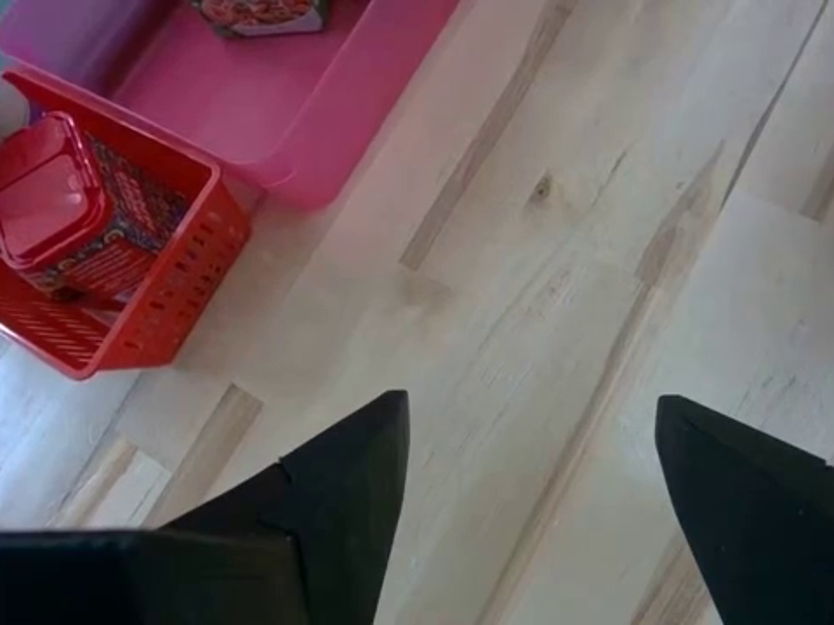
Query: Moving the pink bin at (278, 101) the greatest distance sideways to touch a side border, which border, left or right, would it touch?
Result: right
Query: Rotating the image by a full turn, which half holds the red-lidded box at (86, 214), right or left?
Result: left
